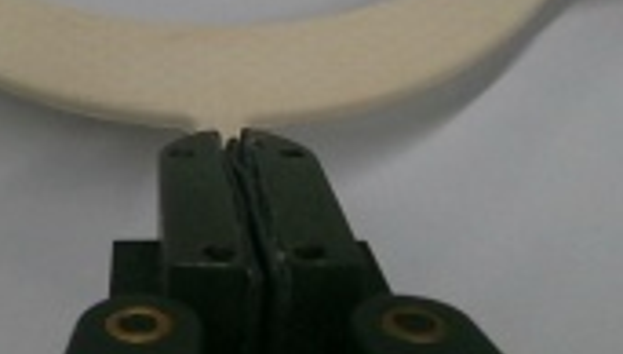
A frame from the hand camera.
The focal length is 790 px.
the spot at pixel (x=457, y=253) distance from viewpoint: 0.138 meters
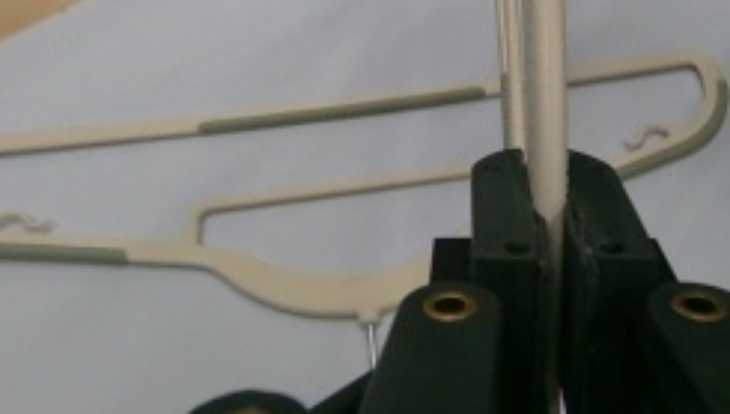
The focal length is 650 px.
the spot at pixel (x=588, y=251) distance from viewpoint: 0.078 meters
